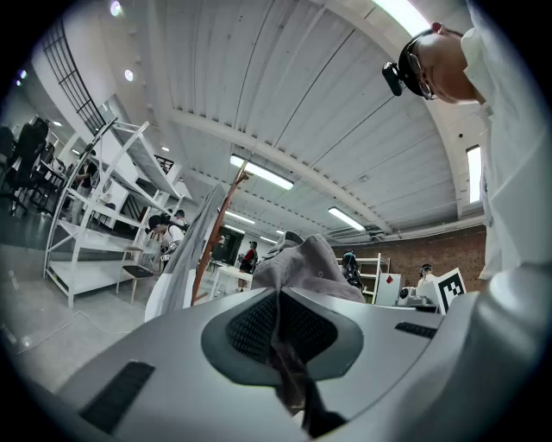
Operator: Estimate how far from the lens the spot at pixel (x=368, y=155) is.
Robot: 1.63 metres.
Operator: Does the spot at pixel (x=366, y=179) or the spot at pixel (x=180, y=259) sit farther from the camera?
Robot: The spot at pixel (x=366, y=179).
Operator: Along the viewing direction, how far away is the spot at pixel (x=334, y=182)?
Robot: 2.48 metres.
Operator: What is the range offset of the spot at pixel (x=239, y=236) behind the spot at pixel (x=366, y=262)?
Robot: 2.31 metres.
